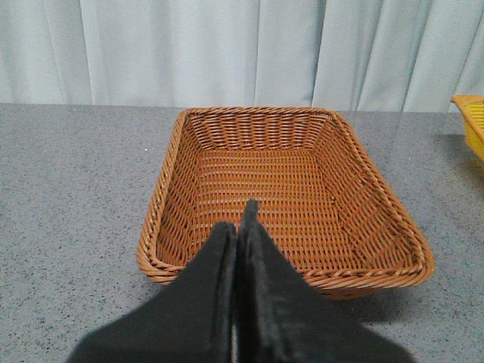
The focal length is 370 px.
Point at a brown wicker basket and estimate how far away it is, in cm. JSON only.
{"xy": [281, 197], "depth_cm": 46.6}
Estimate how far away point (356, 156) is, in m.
0.452
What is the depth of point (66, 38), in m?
0.659
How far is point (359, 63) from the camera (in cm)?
69.9
